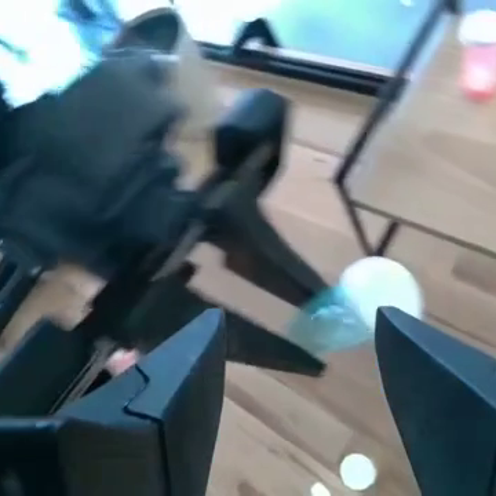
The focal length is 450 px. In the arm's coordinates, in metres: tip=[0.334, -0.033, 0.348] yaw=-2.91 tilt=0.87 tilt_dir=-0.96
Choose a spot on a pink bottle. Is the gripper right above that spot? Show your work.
Pink bottle: pixel (484, 28)
Going straight down, the gripper lands at: (415, 404)
Offset right in the picture ≈ 0.083 m
Offset up in the picture ≈ 0.235 m
Picture right, in the arm's axes = (cos(yaw), sin(yaw)) = (cos(-2.91), sin(-2.91)) = (-0.973, -0.230)
Picture up, in the arm's axes = (-sin(yaw), cos(yaw)) = (0.230, -0.973)
Move = offset right × picture right + offset up × picture up = 0.083 × (-0.973, -0.230) + 0.235 × (0.230, -0.973) = (-0.027, -0.248) m
Goal = tip + move = (0.334, -0.033) + (-0.027, -0.248) = (0.307, -0.281) m
Distance to move = √((-0.027)² + (-0.248)²) = 0.249 m
Lined up (within 0.02 m)? 0.249 ≥ 0.02, so no
